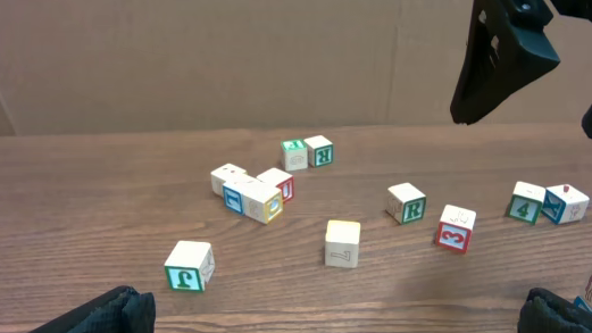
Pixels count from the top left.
Checking: how far is point [540, 279] from my camera right now? (in centimeters)
30.8 cm.
Quick one: depth of point [460, 111]? (in centimeters)
21.6 cm.
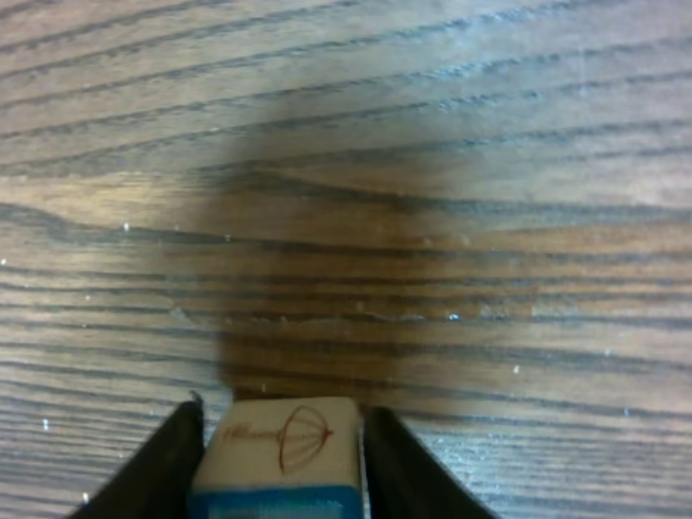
Checking: how far is point [74, 400] from my camera right now? (in centimeters)
11.2 cm.
Quick one: depth of point [549, 162]? (in centimeters)
9.6 cm.
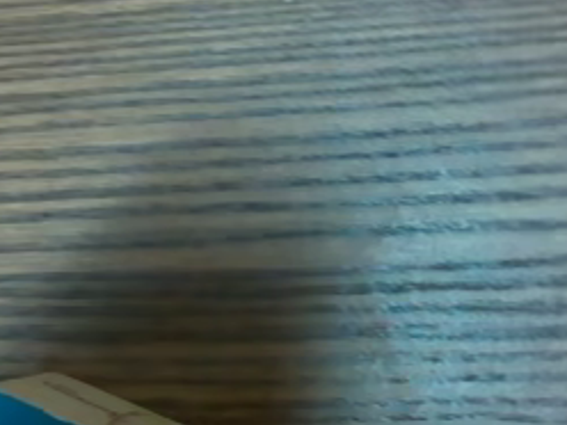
Checking: how far is point [284, 241] from my camera right now? (in centimeters)
12.0 cm.
Quick one: depth of point [325, 117]? (in centimeters)
12.3 cm.
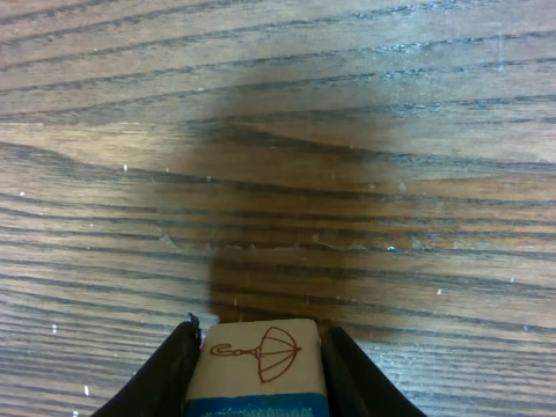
Checking: how far is point [24, 386] from my camera right now? (in centimeters)
12.4 cm.
Quick one: depth of point [241, 364]? (in centimeters)
8.1 cm.
